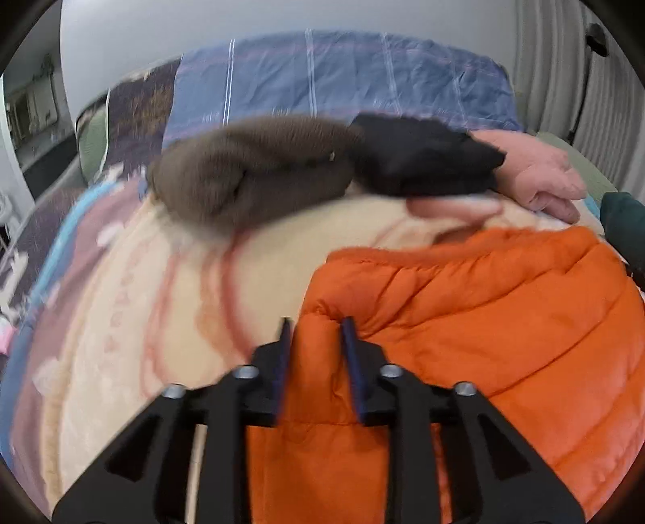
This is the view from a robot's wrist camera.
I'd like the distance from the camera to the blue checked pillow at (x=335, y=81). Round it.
28 inches
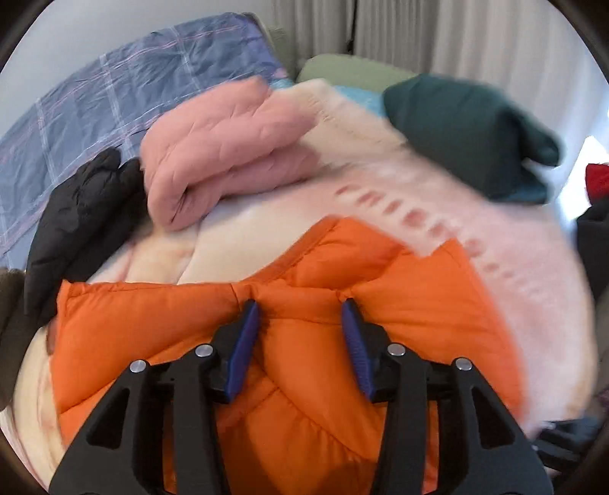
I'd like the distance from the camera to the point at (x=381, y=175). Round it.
10 inches
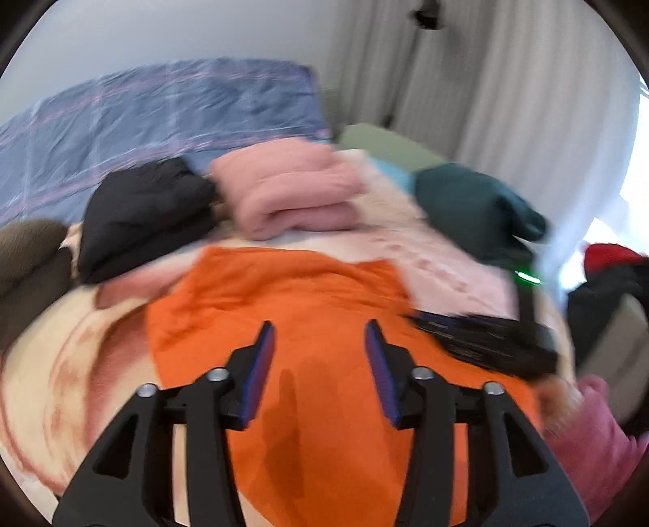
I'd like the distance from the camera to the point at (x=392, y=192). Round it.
28 inches
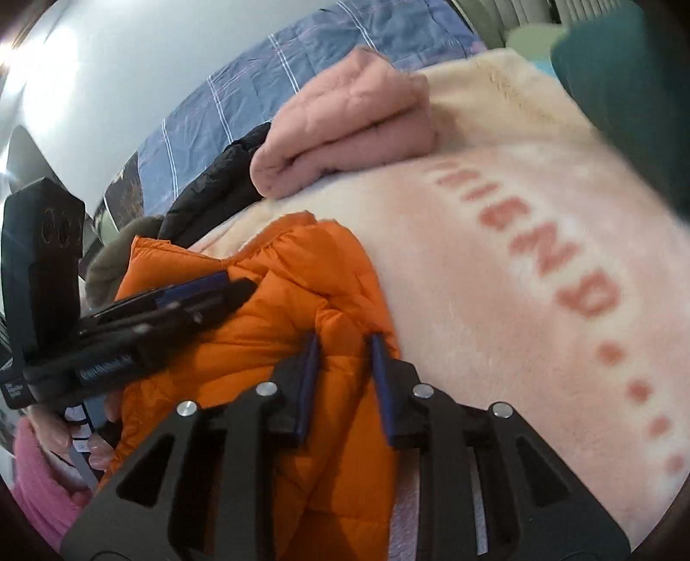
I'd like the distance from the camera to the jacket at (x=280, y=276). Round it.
5 inches
